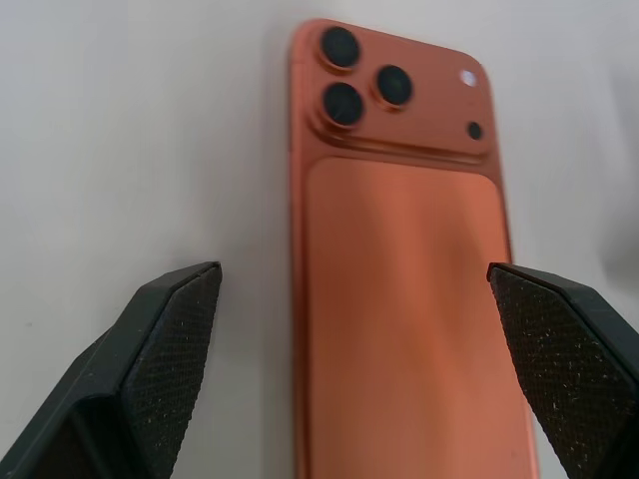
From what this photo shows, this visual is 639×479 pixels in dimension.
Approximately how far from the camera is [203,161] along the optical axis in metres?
0.105

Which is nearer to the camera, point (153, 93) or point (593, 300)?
point (593, 300)

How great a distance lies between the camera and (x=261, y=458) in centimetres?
9.2

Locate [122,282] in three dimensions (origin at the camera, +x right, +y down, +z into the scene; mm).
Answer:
(-47, 10, 93)

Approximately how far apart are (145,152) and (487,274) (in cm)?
9.7

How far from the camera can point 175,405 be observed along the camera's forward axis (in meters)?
0.072

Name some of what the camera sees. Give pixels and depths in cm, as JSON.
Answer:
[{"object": "phone", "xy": [399, 280], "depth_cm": 10.5}]

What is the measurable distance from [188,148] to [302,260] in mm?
43

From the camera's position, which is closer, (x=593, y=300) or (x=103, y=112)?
(x=593, y=300)

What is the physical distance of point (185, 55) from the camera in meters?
0.108

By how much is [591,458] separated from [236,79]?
11.8cm

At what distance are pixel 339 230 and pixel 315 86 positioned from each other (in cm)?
4.0

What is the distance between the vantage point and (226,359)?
9.7 centimetres

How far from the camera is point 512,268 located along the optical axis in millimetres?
93

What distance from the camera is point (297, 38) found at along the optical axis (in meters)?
0.110

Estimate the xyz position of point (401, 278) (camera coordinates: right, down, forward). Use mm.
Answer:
(22, 10, 105)

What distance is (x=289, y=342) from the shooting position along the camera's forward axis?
101 millimetres
